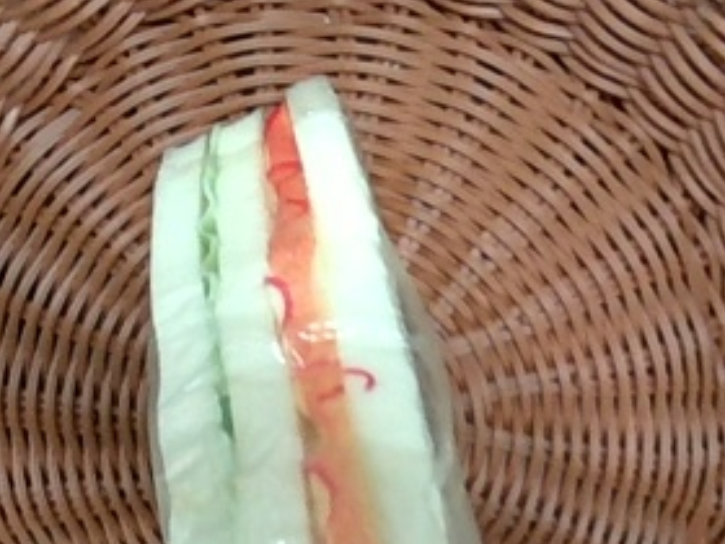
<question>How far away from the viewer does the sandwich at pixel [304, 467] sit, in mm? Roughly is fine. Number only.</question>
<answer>170</answer>
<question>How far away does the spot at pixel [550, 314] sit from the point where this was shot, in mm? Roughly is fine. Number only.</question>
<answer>257</answer>
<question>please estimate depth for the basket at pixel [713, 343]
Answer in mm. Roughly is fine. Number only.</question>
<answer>259</answer>
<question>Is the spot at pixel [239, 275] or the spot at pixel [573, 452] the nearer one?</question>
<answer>spot at pixel [239, 275]</answer>
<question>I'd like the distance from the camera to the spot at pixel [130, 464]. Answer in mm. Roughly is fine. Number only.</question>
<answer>268</answer>
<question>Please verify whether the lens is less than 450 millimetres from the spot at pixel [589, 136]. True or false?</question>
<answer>True</answer>
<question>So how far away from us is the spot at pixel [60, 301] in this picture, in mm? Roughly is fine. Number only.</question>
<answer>266</answer>
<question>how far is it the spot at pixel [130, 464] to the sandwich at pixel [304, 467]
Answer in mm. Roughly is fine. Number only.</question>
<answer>113</answer>
